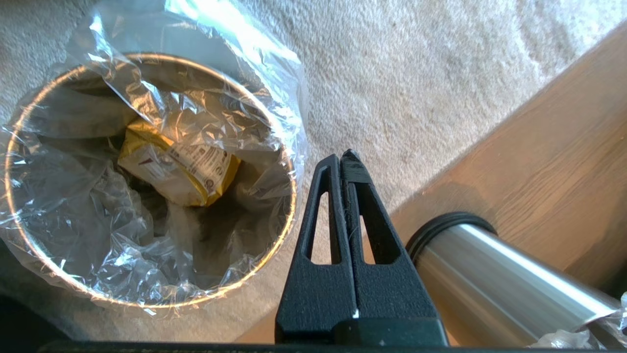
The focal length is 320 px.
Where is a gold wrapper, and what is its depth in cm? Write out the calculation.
Location: (179, 168)
Edges: (122, 148), (227, 187)
Apparent span = sqrt((227 - 122)^2 + (187 - 148)^2) = 112 px
True span: about 12.9 cm
Depth = focal length * true span / apparent span = 320 * 12.9 / 112 = 36.9 cm
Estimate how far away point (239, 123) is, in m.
0.23
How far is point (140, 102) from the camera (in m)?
0.21
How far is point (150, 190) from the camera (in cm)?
37.9
